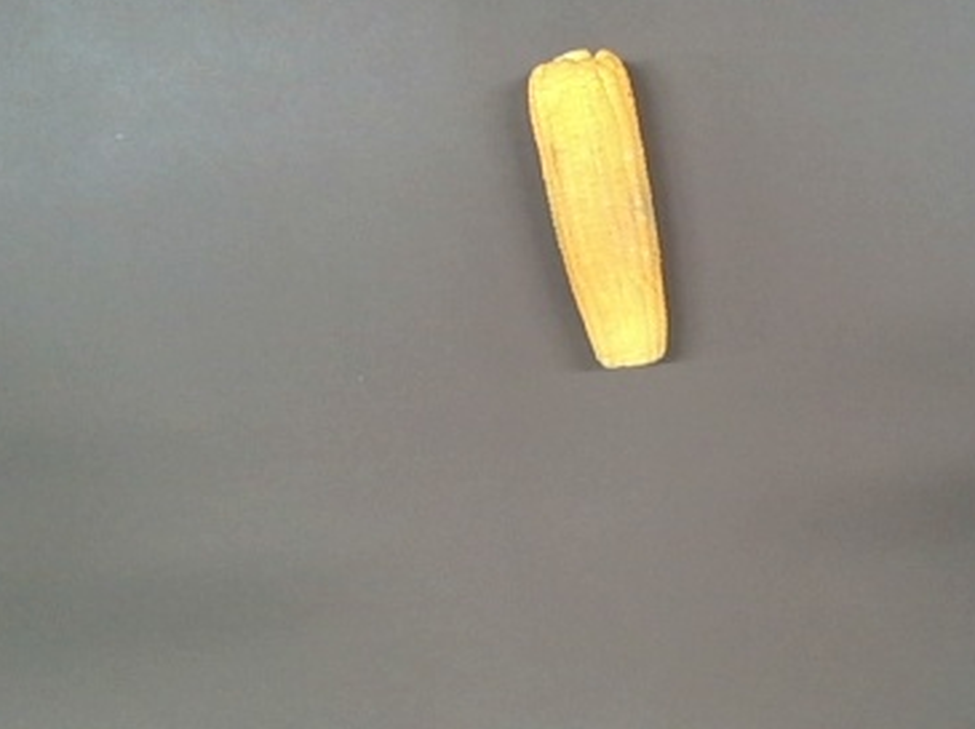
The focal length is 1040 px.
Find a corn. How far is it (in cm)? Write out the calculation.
Pixel: (578, 94)
Edges: (571, 55), (633, 364)
Size in the image = √((633 − 571)² + (364 − 55)²) = 315 px
Real size ≈ 15.1 cm
Depth = focal length × real size / size in the image = 1040 × 15.1 / 315 = 49.9 cm
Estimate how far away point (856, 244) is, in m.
0.540
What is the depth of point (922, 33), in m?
0.514
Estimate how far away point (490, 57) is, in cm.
52.1
